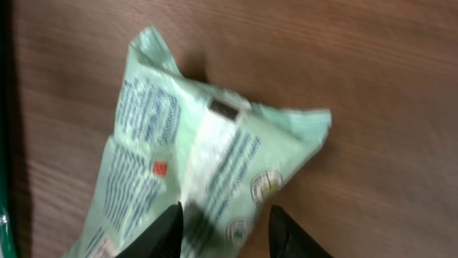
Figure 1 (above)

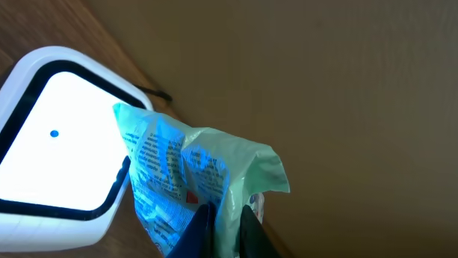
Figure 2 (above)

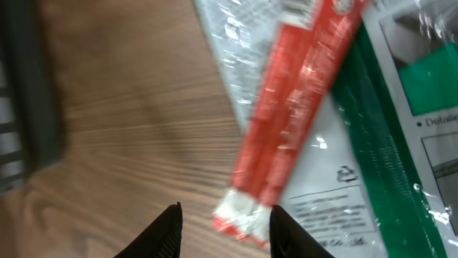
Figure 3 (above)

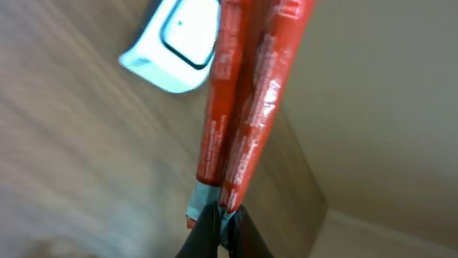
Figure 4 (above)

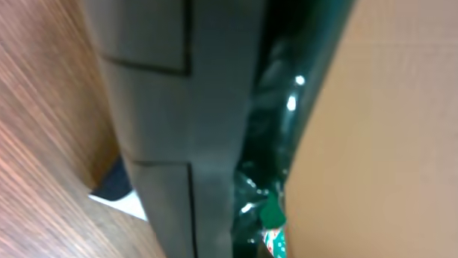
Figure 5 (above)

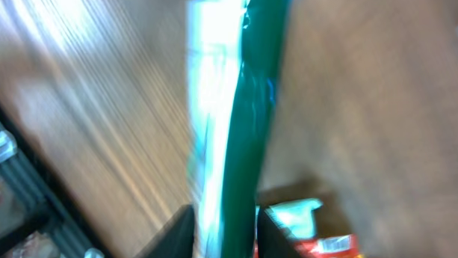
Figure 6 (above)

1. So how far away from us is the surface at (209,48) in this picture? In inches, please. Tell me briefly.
The camera is 10.8 in from the surface at (209,48).
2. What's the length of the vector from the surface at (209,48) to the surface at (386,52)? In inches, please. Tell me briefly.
I'd say 7.5 in.
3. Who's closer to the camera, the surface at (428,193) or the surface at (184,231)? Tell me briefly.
The surface at (184,231) is nearer the lens.
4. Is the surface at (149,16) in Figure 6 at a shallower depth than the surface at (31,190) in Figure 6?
yes
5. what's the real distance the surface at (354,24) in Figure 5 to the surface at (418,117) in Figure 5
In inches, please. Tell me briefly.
I'd say 3.9 in.
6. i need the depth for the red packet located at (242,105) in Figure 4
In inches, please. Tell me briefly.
3.2 in from the camera.
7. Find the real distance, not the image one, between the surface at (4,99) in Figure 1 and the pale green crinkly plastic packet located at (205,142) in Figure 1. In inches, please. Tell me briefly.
The distance is about 4.8 in.
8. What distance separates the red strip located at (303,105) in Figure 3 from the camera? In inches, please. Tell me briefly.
Looks like 4.1 in.
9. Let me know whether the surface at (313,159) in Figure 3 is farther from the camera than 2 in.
yes
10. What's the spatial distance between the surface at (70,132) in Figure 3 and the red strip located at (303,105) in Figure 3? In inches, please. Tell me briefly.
That's roughly 10.6 in.
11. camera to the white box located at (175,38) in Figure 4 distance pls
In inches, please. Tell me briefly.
10.4 in or so.
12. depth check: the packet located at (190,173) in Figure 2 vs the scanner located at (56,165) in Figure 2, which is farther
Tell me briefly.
The scanner sits farther back.
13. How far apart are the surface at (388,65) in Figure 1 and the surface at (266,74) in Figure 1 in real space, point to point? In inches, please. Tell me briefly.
Best guess: 2.0 in.
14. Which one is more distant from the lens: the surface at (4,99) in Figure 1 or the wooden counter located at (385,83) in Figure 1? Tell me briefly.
The surface at (4,99) in Figure 1 is further.
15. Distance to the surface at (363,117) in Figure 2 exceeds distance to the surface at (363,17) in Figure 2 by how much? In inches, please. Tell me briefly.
It's 2.7 in deeper.
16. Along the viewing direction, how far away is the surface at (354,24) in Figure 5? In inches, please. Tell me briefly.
Around 8.1 in.
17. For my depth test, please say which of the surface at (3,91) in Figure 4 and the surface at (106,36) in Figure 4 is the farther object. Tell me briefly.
Farther: the surface at (106,36) in Figure 4
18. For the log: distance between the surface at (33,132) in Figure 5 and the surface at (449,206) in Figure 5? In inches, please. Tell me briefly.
I'd say 14.3 in.
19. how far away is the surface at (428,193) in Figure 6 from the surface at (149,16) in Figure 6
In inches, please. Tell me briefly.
roughly 15.2 in
